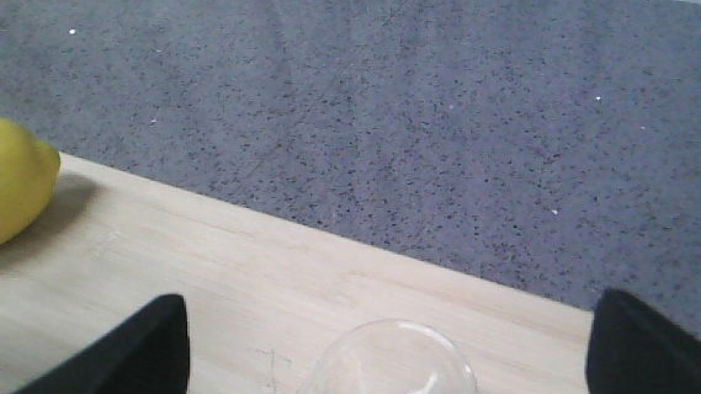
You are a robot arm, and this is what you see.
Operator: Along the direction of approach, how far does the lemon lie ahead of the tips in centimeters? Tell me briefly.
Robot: 18.4 centimetres more.
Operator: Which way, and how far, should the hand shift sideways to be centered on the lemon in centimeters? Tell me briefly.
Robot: Estimate: 17.8 centimetres left.
